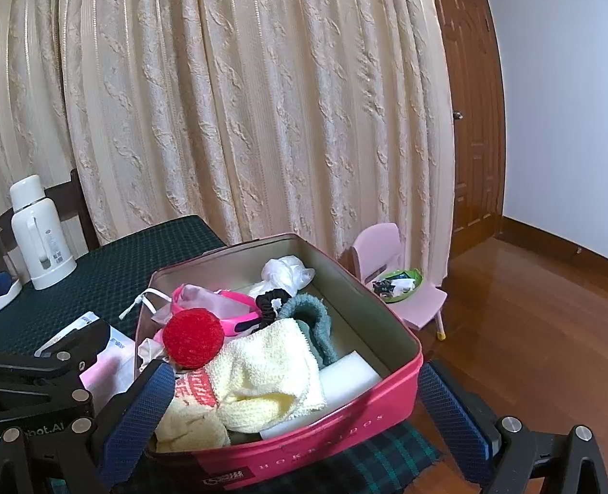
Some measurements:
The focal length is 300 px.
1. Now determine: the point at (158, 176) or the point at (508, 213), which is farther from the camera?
the point at (508, 213)
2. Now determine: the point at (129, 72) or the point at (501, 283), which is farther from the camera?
the point at (501, 283)
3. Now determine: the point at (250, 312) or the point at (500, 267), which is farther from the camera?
the point at (500, 267)
